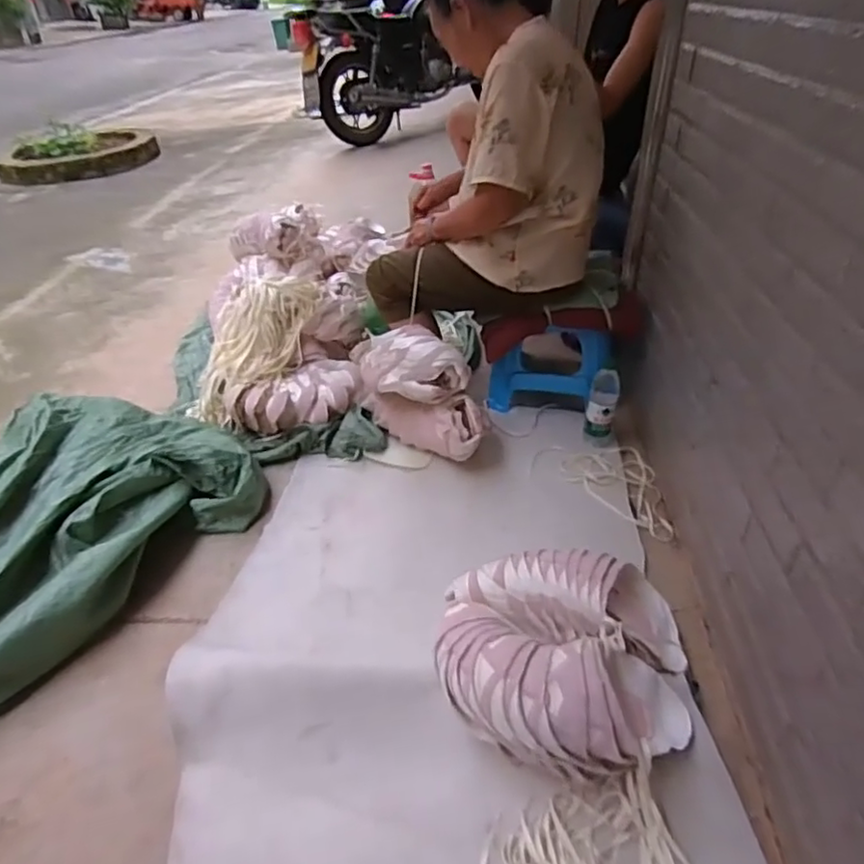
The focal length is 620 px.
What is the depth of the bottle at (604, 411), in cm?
144.4
